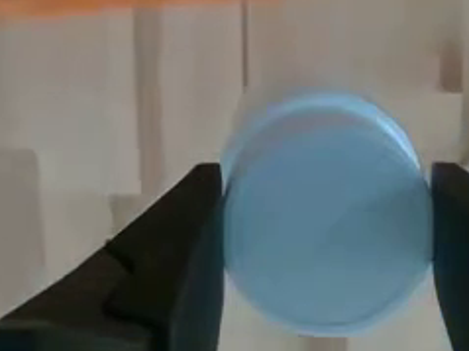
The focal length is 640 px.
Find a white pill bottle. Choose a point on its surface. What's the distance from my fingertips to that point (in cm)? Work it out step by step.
Where the fingertips would meet: at (341, 202), depth ~ 10.9 cm
White pill bottle: at (324, 230), depth ~ 10.7 cm
Ahead = object depth - fingertip depth = 10.7 - 10.9 = -0.2 cm
Right of the fingertips ~ -0.3 cm
Down from the fingertips ~ 0.4 cm
Straight-line distance = sqrt(ahead**2 + right**2 + down**2) = sqrt((-0.2)**2 + (-0.3)**2 + 0.4**2) = 0.5 cm
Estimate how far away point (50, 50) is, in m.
0.261
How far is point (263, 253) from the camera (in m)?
0.107
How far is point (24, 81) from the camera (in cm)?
26.4
